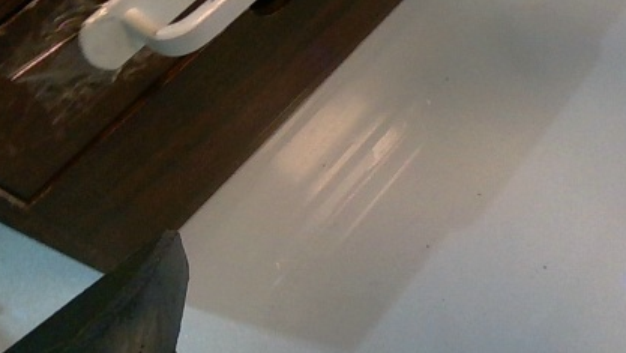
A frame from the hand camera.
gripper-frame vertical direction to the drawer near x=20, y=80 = down
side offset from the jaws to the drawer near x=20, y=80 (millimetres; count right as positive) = -141
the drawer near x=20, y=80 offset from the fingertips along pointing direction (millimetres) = 130
